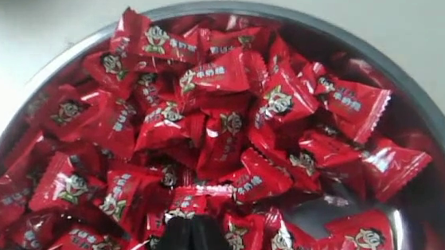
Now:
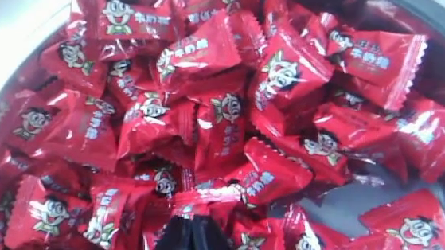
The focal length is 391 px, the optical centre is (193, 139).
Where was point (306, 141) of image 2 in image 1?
[290, 155]
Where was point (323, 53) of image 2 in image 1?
[312, 92]
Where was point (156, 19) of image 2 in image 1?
[186, 46]
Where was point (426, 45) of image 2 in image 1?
[389, 98]
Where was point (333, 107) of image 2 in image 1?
[314, 133]
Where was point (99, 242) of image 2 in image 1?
[112, 214]
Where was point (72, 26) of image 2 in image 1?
[116, 41]
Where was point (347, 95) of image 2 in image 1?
[326, 128]
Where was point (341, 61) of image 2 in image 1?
[325, 101]
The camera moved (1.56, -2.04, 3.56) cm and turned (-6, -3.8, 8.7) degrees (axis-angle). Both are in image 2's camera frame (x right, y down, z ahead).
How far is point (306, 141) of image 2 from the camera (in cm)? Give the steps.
Same point in image 1: (290, 155)
Lens distortion: small
Corrected for the turn = (290, 155) rotated by (6, 3.8, -8.7) degrees = (317, 97)
Disparity in y = 97 - 141 = -44 px
Pixels from centre = 97 - 139 = -42 px
Depth = (focal length * move down - pixels from centre * move ahead) / disparity = (391 * (-2.04) - (-42) * 3.56) / (-44) = (-797.64 - (-149.52)) / (-44) = -648.12 / (-44) = 14.7 cm
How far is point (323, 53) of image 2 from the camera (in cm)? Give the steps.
Same point in image 1: (312, 92)
Lens distortion: small
Corrected for the turn = (312, 92) rotated by (6, 3.8, -8.7) degrees = (332, 28)
Disparity in y = 28 - 53 = -25 px
Pixels from centre = 28 - 139 = -111 px
Depth = (focal length * move down - pixels from centre * move ahead) / disparity = (391 * (-2.04) - (-111) * 3.56) / (-25) = (-797.64 - (-395.16)) / (-25) = -402.48 / (-25) = 16.1 cm
